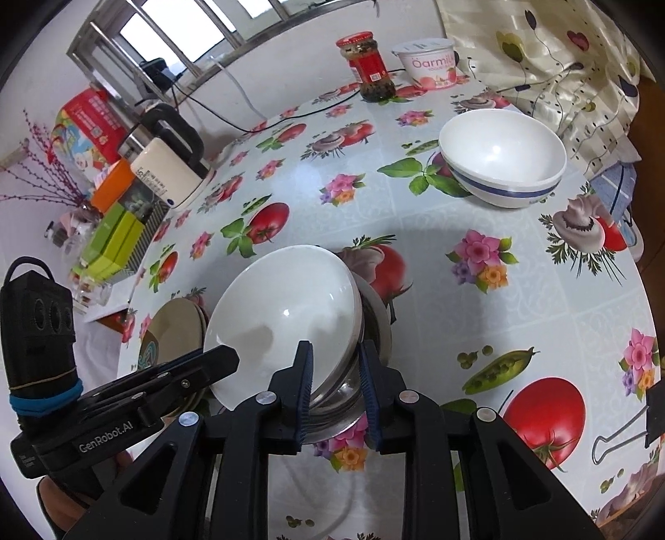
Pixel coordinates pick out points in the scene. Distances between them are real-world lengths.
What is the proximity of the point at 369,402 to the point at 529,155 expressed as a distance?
24.2cm

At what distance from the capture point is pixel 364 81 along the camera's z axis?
0.339 m

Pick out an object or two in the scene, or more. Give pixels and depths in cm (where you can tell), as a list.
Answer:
- home dining table [415, 207]: 22.7 cm
- yogurt tub [430, 62]
- barred window [187, 37]

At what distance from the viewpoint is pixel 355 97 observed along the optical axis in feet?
1.383

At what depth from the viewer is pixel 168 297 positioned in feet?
1.172

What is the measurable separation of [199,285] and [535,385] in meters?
0.388

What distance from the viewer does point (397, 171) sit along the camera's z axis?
26.1 cm

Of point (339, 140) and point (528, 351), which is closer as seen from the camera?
point (528, 351)

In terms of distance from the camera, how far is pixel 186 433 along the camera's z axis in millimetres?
56

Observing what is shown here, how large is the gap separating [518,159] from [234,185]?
442 millimetres

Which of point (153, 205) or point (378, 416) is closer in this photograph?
point (378, 416)

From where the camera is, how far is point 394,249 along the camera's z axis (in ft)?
0.713

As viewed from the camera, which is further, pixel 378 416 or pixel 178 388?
pixel 178 388

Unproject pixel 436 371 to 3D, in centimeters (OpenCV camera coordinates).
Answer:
(7.1, 6.1, 15.7)

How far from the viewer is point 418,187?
238mm

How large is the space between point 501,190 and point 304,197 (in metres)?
0.231

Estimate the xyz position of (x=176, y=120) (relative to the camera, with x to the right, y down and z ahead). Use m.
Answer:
(-0.308, -0.320, 0.360)

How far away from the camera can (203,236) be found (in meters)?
0.387
